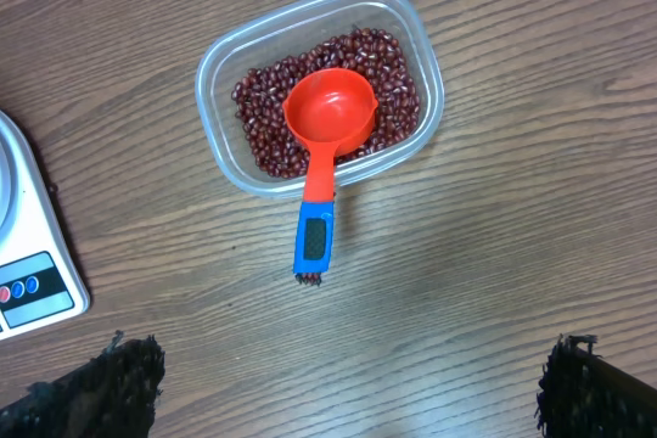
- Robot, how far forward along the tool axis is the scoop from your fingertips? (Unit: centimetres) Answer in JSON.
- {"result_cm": 23.4}
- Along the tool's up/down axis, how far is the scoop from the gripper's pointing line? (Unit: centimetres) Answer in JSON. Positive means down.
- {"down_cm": -2.4}
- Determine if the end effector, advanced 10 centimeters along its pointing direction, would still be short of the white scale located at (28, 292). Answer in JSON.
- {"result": true}
